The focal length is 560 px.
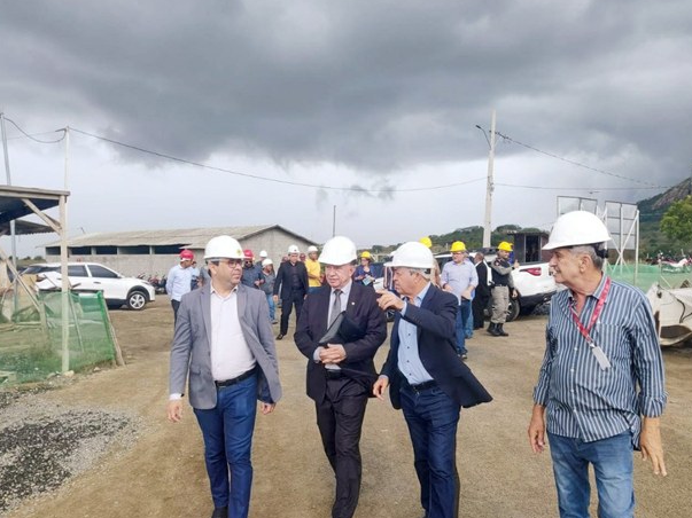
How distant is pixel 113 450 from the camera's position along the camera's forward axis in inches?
202

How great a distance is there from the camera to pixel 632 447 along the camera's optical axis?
248cm

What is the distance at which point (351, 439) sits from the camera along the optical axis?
3.58 meters

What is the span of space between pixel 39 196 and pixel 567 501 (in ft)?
27.8

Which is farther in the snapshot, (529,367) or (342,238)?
(529,367)

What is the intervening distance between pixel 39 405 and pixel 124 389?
42.5 inches

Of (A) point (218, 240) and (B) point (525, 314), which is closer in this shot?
(A) point (218, 240)

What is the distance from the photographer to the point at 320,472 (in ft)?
14.8

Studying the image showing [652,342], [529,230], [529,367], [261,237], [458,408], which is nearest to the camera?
[652,342]

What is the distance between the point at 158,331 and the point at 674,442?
11.8m

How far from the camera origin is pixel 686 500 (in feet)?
12.4

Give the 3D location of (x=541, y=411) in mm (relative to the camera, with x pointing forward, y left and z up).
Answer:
(2813, -992, -780)

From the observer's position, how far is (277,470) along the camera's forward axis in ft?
15.2

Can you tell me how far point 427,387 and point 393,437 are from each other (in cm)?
236

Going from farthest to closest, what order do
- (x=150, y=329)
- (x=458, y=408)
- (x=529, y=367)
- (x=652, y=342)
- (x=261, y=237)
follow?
(x=261, y=237) → (x=150, y=329) → (x=529, y=367) → (x=458, y=408) → (x=652, y=342)

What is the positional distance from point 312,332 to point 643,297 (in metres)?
2.07

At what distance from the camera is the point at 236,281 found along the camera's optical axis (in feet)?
12.2

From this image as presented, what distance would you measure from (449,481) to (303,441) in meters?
2.43

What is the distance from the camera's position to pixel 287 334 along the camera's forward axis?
42.2ft

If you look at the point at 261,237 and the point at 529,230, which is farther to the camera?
the point at 261,237

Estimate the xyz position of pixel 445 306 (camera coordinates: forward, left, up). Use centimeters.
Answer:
(334, -59, -29)

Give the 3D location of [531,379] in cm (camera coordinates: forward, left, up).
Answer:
(771, -258, -168)

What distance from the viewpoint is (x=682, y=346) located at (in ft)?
33.2
